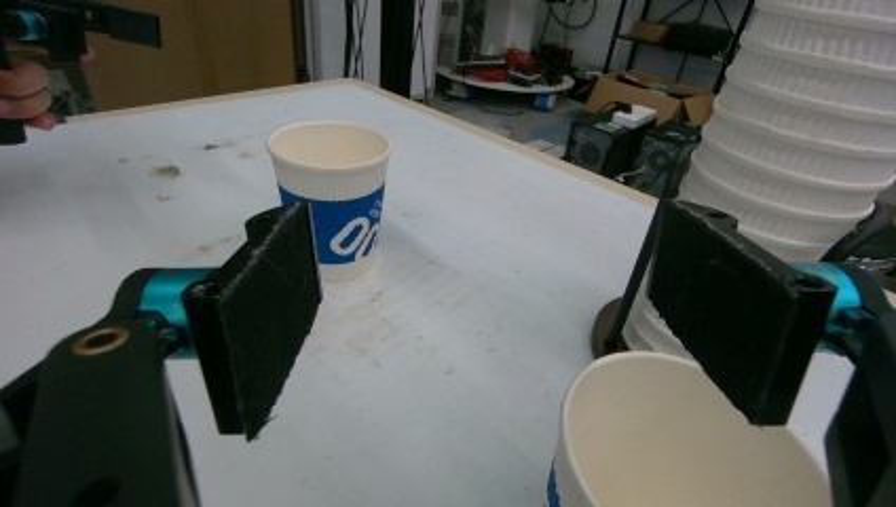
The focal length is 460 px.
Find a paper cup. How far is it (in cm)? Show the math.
Pixel: (328, 153)
Opposite edges: (329, 123), (329, 279)
Size in pixels = 279 - 123 = 156 px
Real size ≈ 10.9 cm
Distance = focal length * real size / size in pixels = 460 * 10.9 / 156 = 32.1 cm
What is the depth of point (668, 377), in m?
0.165
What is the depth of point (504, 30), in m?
2.987
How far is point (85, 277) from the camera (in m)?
0.301
